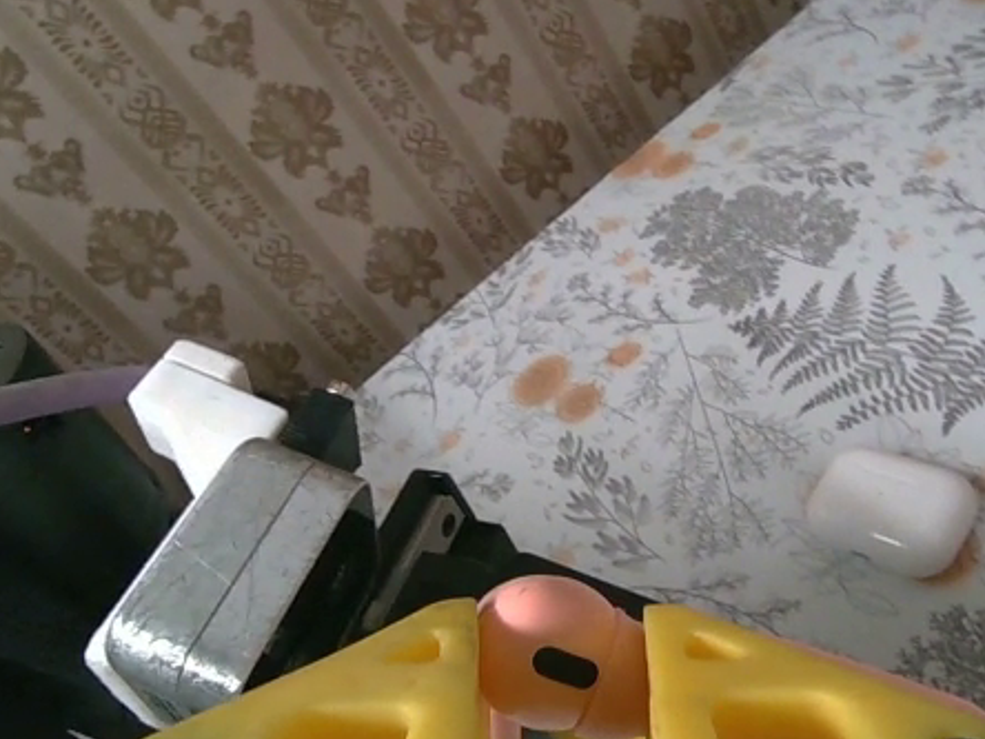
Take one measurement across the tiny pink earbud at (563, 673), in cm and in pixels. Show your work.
Real size ≈ 1.5 cm
Endpoints: (549, 575), (572, 731)
Size in pixels = √((572 − 549)² + (731 − 575)²) = 158 px
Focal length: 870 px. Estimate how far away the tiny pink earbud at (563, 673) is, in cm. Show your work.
Depth = focal length × real size ÷ size in pixels = 870 × 1.5 ÷ 158 = 8.3 cm
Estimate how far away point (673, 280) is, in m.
0.531
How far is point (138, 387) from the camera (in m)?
0.163
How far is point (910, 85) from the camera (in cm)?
55.0
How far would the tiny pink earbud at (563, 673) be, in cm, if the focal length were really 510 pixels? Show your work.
Depth = focal length × real size ÷ size in pixels = 510 × 1.5 ÷ 158 = 4.8 cm
